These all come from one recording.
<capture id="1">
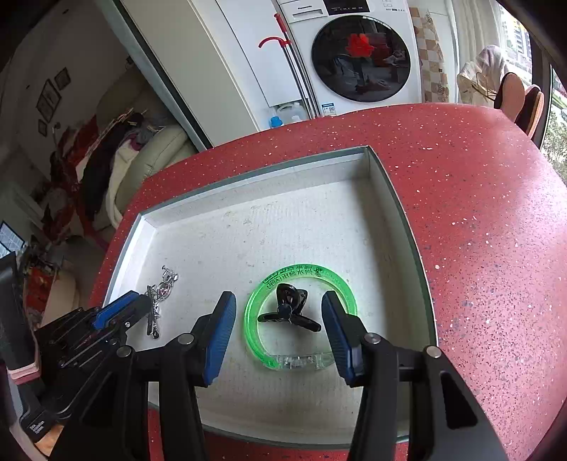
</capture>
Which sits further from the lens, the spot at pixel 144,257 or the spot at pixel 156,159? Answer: the spot at pixel 156,159
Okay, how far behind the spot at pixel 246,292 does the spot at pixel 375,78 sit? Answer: 599mm
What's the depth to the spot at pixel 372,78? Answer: 768mm
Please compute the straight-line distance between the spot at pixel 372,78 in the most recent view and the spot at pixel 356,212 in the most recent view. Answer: 1058mm
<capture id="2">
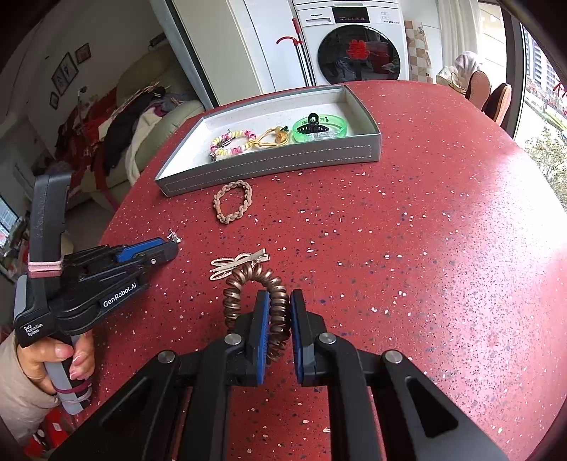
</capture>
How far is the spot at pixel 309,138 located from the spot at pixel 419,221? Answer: 160mm
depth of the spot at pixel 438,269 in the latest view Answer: 132mm
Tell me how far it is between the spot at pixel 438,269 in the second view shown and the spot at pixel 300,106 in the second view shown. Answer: 355mm
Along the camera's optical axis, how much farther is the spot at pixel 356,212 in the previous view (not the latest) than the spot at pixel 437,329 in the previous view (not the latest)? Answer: 69mm
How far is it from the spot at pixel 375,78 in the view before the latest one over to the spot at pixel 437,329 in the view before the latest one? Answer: 1147mm
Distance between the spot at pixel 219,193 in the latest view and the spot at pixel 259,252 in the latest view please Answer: 108mm
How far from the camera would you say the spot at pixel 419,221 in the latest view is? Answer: 160mm
